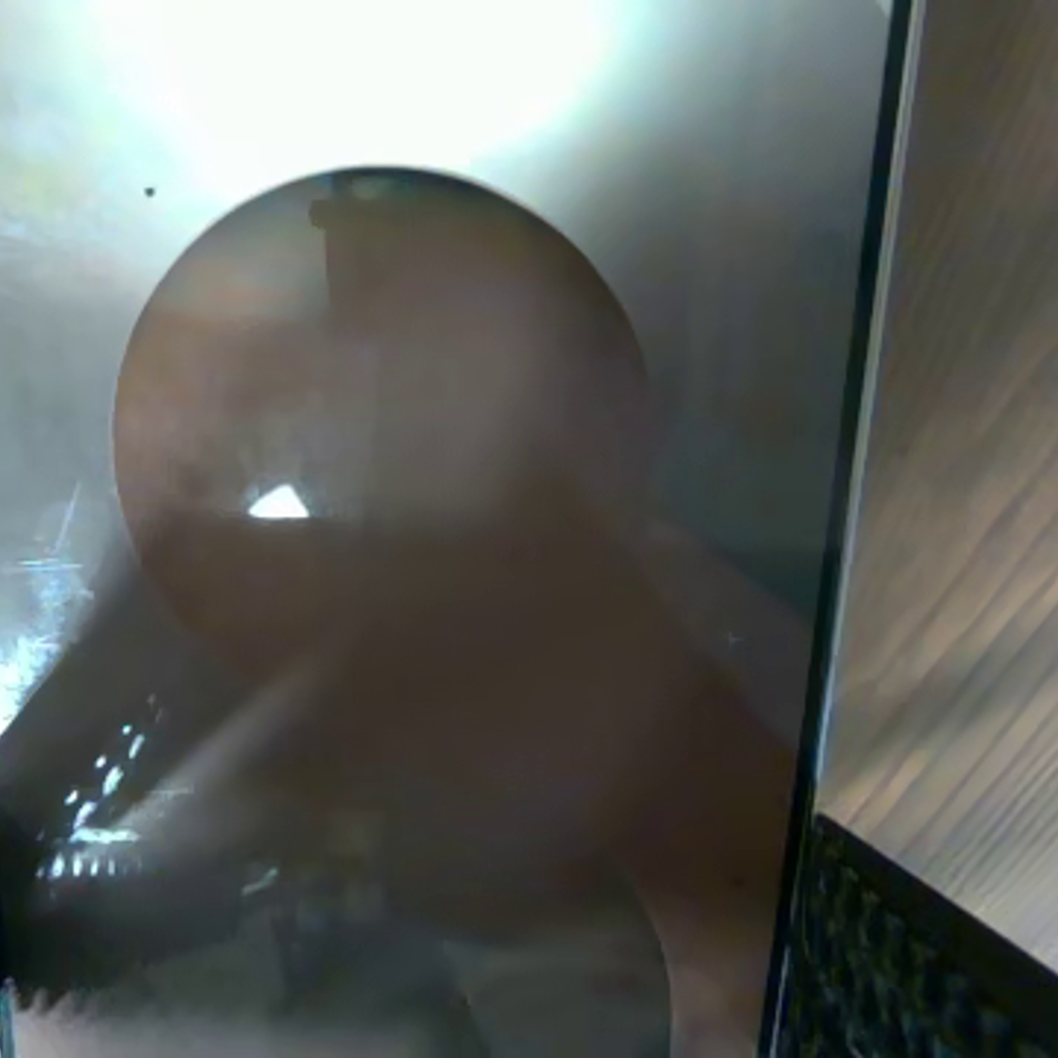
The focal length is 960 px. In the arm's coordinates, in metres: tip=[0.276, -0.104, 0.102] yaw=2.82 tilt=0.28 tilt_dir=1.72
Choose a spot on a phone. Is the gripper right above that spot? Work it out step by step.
Phone: pixel (386, 354)
Where the gripper would land: (397, 867)
Offset right in the picture ≈ 0.001 m
Offset up in the picture ≈ 0.047 m
Picture right, in the arm's axes = (cos(yaw), sin(yaw)) = (cos(2.82), sin(2.82)) = (-0.949, 0.316)
Picture up, in the arm's axes = (-sin(yaw), cos(yaw)) = (-0.316, -0.949)
Move = offset right * picture right + offset up * picture up = 0.001 * (-0.949, 0.316) + 0.047 * (-0.316, -0.949) = (-0.016, -0.044) m
Goal = tip + move = (0.276, -0.104) + (-0.016, -0.044) = (0.260, -0.148) m
Length of the move = sqrt((-0.016)^2 + (-0.044)^2) = 0.047 m
Lined up (within 0.02 m)? 0.047 >= 0.02, so no
